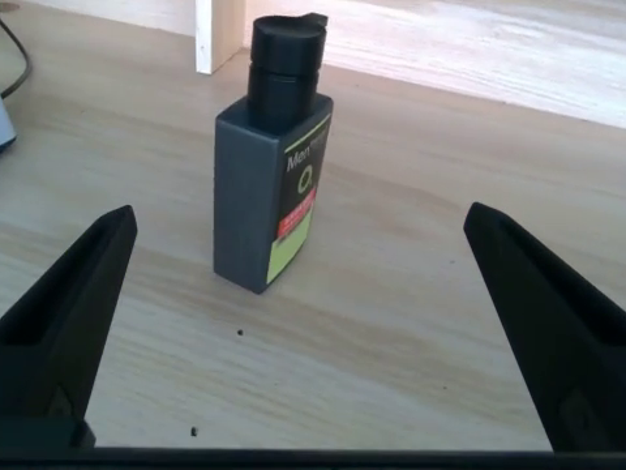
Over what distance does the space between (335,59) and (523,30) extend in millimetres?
189

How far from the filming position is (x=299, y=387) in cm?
20.3

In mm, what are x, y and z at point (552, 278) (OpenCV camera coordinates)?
(50, 9, 95)

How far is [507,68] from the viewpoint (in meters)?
0.469

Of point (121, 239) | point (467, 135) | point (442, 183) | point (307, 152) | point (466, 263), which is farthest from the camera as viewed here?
point (467, 135)

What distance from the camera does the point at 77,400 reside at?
78 mm

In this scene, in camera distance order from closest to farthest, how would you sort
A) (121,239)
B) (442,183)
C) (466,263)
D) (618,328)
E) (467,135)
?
(618,328), (121,239), (466,263), (442,183), (467,135)

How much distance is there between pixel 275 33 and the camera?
161mm

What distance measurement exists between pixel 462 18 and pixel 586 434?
449 millimetres

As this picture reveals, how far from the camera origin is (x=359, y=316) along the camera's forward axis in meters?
0.241

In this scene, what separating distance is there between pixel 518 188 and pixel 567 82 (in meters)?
0.186

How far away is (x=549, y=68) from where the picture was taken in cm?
46.2

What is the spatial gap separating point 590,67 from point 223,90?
1.202ft

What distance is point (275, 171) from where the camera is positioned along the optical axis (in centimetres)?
18.5

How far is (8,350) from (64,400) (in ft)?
0.044

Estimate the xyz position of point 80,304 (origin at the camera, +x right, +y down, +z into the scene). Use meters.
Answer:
(-0.046, 0.014, 0.080)

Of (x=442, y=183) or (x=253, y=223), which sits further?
(x=442, y=183)

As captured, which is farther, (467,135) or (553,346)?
(467,135)

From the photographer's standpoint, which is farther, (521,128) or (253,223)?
(521,128)

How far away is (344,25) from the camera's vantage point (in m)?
0.467

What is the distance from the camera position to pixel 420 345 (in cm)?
23.3

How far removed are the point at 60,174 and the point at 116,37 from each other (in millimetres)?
277

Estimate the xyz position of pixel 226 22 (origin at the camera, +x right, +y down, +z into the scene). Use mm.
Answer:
(-93, -227, 449)
